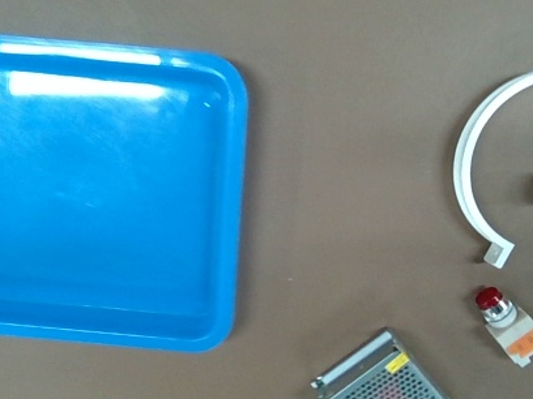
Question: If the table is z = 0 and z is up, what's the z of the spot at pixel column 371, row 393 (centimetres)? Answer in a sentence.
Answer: It's 3.7 cm up.

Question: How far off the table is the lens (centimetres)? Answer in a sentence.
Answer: The camera is at 45.7 cm.

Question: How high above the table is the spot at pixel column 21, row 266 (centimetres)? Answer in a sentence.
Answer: Its height is 0.0 cm.

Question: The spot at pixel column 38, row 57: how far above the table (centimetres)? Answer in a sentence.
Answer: It's 2.7 cm up.

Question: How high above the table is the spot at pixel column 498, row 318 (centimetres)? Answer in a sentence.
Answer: Its height is 2.5 cm.

